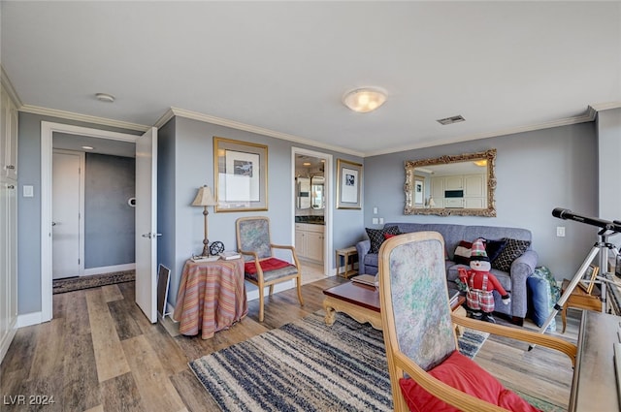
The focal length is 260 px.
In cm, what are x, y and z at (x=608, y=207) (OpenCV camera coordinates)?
(287, 2, 247)

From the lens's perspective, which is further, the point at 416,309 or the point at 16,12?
the point at 16,12

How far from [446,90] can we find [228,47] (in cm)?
179

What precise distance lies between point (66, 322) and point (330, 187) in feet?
11.9

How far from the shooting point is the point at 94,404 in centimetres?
156

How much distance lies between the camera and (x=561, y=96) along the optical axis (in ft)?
7.51

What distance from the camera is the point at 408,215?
14.1 feet

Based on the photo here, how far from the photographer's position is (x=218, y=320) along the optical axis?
2.44 meters

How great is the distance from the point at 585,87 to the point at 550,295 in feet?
6.40

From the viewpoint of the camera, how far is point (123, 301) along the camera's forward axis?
3.18 metres

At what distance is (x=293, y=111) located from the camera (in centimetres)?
272

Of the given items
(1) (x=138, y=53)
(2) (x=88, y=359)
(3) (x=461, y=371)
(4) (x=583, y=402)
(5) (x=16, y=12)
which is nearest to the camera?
(4) (x=583, y=402)

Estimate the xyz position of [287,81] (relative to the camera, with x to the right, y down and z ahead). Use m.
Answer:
(-0.18, -1.00, 2.06)

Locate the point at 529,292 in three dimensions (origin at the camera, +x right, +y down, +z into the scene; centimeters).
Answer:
(228, 90, 268)

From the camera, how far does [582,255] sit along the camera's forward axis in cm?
288

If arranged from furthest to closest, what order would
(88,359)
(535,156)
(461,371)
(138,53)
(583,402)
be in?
(535,156)
(88,359)
(138,53)
(461,371)
(583,402)

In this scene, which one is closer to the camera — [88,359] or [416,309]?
[416,309]

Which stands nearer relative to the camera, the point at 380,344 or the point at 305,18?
the point at 305,18

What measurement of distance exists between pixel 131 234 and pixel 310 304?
145 inches

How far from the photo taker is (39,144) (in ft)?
8.48

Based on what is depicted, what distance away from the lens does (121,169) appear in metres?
4.60

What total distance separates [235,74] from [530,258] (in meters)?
3.40

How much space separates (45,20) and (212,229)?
2049 millimetres
